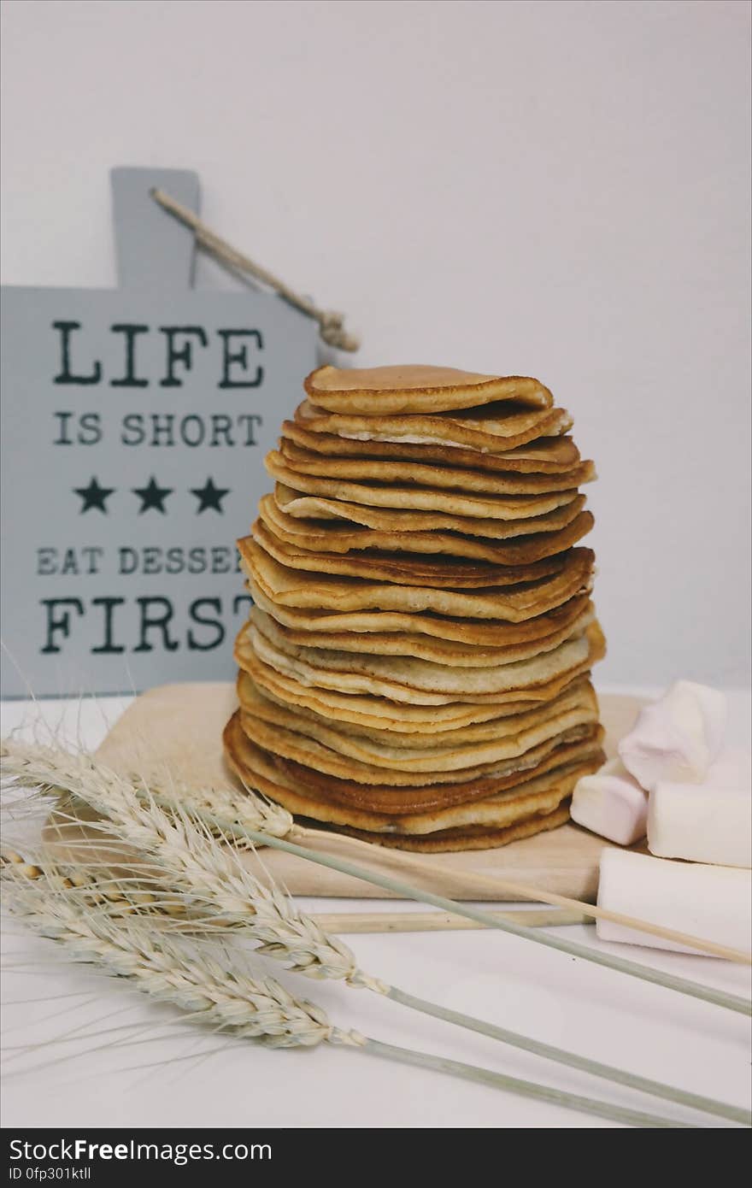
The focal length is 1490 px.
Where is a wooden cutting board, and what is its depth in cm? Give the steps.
Location: (197, 759)
Opposite edges: (107, 740), (596, 868)
Apparent size = sqrt((596 - 107)^2 + (868 - 740)^2) = 505 px
Actual size: about 14.4 cm
Depth = focal length * actual size / apparent size = 1490 * 14.4 / 505 = 42.5 cm
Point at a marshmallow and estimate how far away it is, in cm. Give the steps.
Location: (673, 899)
Opposite edges: (599, 888), (751, 913)
Apparent size = sqrt((751 - 599)^2 + (913 - 888)^2) = 154 px
Actual size: about 3.6 cm
Depth = focal length * actual size / apparent size = 1490 * 3.6 / 154 = 34.8 cm
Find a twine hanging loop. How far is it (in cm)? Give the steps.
Location: (261, 274)
Opposite edges: (149, 191), (356, 348)
Apparent size = sqrt((356 - 149)^2 + (348 - 191)^2) = 260 px
Actual size: about 9.3 cm
Depth = focal length * actual size / apparent size = 1490 * 9.3 / 260 = 53.3 cm
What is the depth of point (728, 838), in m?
0.36
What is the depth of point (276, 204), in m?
0.55
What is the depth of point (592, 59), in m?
0.55
